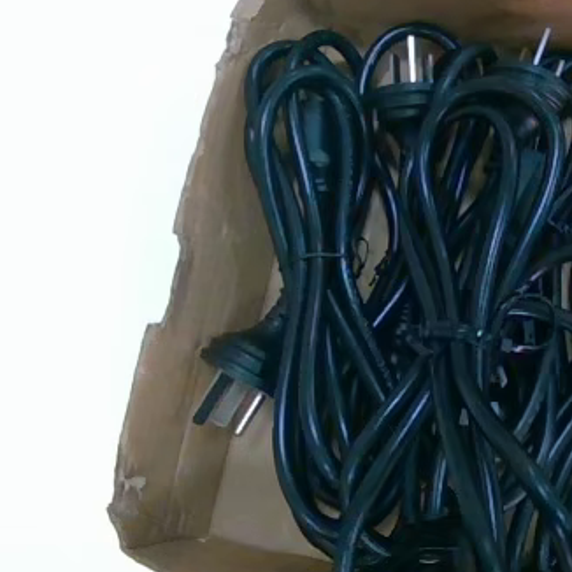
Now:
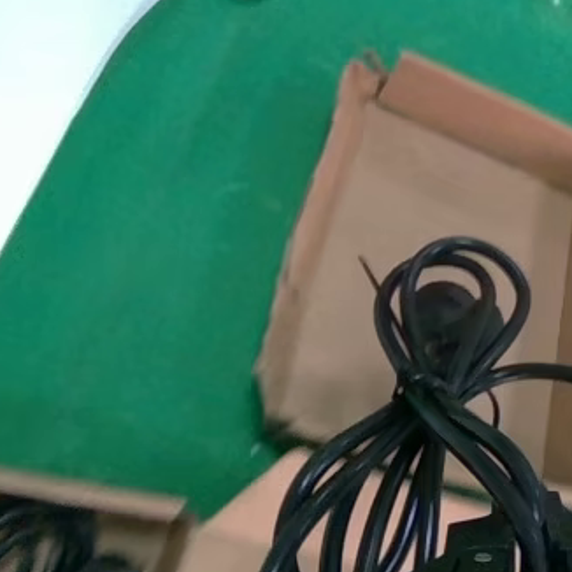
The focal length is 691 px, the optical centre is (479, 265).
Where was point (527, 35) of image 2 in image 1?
out of view
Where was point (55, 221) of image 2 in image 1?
out of view
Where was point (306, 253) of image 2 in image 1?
out of view
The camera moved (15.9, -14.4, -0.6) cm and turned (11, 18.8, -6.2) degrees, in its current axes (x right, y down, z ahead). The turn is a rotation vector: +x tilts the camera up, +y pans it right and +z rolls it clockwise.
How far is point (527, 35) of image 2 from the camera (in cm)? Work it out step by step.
Match in image 1: out of view, so can't triangulate
Depth by eye ≈ 57.6 cm
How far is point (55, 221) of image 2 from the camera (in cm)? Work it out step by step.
Match in image 1: out of view, so can't triangulate
Depth by eye ≈ 37.7 cm
